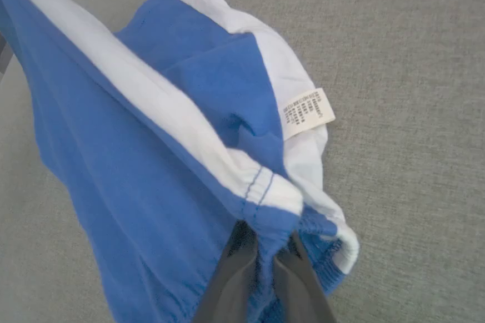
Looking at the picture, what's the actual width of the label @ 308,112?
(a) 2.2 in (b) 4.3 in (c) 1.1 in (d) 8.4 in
(c) 1.1 in
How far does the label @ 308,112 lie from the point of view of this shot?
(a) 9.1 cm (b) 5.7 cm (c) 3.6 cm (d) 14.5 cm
(d) 14.5 cm
